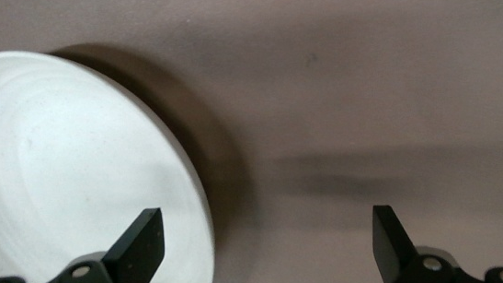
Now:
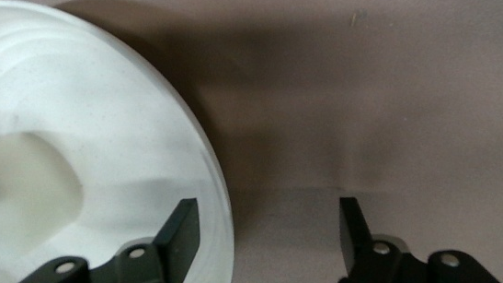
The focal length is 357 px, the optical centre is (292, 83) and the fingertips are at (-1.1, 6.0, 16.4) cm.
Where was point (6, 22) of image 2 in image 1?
[12, 67]
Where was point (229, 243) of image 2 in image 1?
[211, 247]
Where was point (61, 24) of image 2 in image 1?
[56, 66]
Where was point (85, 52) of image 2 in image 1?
[84, 86]
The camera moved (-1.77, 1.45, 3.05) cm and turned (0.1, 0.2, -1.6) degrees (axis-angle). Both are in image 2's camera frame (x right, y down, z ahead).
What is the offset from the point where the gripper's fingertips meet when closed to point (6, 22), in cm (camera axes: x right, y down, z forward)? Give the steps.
Match in image 1: (12, 67)
Lens distortion: small
With the camera's turn undone = (12, 67) rotated by (-0.1, -0.2, 1.6) degrees = (11, 60)
Parallax in y = 60 - 22 = 38 px
Pixels from centre = 60 - 83 = -23 px
Depth = (focal length · move down - pixels from centre · move ahead) / parallax = (357 · 1.45 - (-23) · 3.05) / 38 = (517.65 - (-70.15)) / 38 = 587.8 / 38 = 15.5 cm
Right of the camera = (x - centre x) · depth / focal length = (6 - 292) · 15.5 / 357 = -12.4 cm
Down from the camera = (y - centre y) · depth / focal length = (22 - 83) · 15.5 / 357 = -2.6 cm
Offset = (right, down, depth) - fingertips = (-12.4, -2.6, 15.5) - (-1.1, 6.0, 16.4) = (-11.3, -8.6, -0.9) cm
Between the fingers? no
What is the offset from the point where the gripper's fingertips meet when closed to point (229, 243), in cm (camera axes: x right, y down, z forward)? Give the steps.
Match in image 1: (211, 247)
Lens distortion: small
With the camera's turn undone = (211, 247) rotated by (-0.1, -0.2, 1.6) degrees = (205, 246)
Parallax in x = 205 - 229 = -24 px
Pixels from centre = 205 - 292 = -87 px
Depth = (focal length · move right - pixels from centre · move ahead) / parallax = (357 · (-1.77) - (-87) · 3.05) / (-24) = (-631.89 - (-265.35)) / (-24) = -366.54 / (-24) = 15.3 cm
Right of the camera = (x - centre x) · depth / focal length = (229 - 292) · 15.3 / 357 = -2.7 cm
Down from the camera = (y - centre y) · depth / focal length = (243 - 83) · 15.3 / 357 = 6.9 cm
Offset = (right, down, depth) - fingertips = (-2.7, 6.9, 15.3) - (-1.1, 6.0, 16.4) = (-1.6, 0.9, -1.1) cm
Between the fingers? yes
